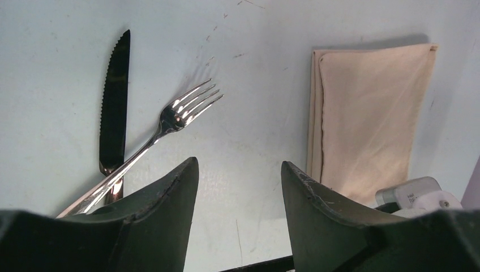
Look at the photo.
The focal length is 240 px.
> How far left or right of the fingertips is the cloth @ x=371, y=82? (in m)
right: 0.188
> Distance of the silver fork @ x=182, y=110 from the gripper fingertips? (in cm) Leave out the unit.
10.6
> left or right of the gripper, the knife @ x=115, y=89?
left
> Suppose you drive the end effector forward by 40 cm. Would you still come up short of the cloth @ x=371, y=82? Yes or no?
no
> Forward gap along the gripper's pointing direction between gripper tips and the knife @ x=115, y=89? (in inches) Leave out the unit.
2.9
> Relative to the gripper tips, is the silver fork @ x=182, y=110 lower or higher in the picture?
higher
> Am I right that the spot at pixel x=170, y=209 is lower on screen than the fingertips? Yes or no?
yes
